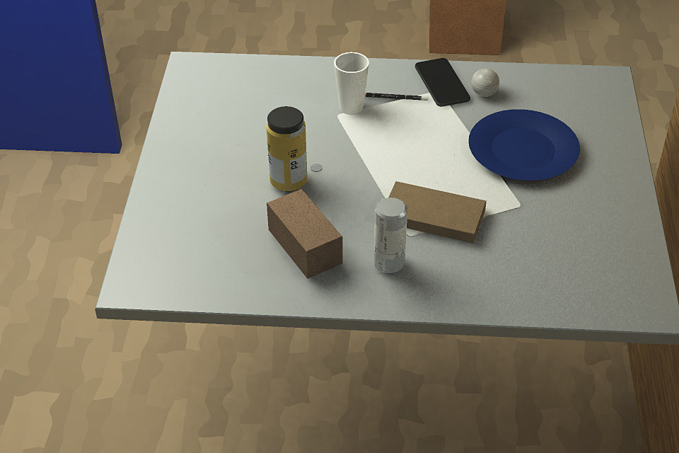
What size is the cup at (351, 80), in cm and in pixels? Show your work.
Actual size ≈ 12.0 cm
Opposite edges: (351, 52), (351, 114)
Apparent size = 114 - 52 = 62 px
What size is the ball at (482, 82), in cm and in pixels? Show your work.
Actual size ≈ 5.6 cm
Opposite edges: (471, 82), (499, 82)
Apparent size = 499 - 471 = 28 px
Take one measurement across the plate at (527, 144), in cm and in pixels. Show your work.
Actual size ≈ 20.9 cm
Opposite edges: (469, 144), (579, 144)
Apparent size = 579 - 469 = 110 px
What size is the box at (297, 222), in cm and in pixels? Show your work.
Actual size ≈ 15.5 cm
Opposite edges: (278, 198), (332, 267)
Apparent size = √((332 - 278)² + (267 - 198)²) = 88 px
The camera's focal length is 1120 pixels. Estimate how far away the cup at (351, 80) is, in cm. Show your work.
Depth = focal length · actual size / apparent size = 1120 · 12.0 / 62 = 216.8 cm
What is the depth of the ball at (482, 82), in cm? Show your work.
Depth = focal length · actual size / apparent size = 1120 · 5.6 / 28 = 224.0 cm
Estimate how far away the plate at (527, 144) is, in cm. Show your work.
Depth = focal length · actual size / apparent size = 1120 · 20.9 / 110 = 212.8 cm
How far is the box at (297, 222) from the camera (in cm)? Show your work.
Depth = focal length · actual size / apparent size = 1120 · 15.5 / 88 = 197.3 cm
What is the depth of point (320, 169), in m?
2.094
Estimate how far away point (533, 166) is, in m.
2.089
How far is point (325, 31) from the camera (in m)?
3.766
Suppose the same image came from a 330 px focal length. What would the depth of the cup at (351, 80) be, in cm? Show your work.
Depth = focal length · actual size / apparent size = 330 · 12.0 / 62 = 63.9 cm
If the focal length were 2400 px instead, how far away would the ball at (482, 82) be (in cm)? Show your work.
Depth = focal length · actual size / apparent size = 2400 · 5.6 / 28 = 480.0 cm
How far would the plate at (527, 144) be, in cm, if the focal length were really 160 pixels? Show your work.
Depth = focal length · actual size / apparent size = 160 · 20.9 / 110 = 30.4 cm
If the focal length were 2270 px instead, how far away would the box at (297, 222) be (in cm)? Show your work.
Depth = focal length · actual size / apparent size = 2270 · 15.5 / 88 = 399.8 cm
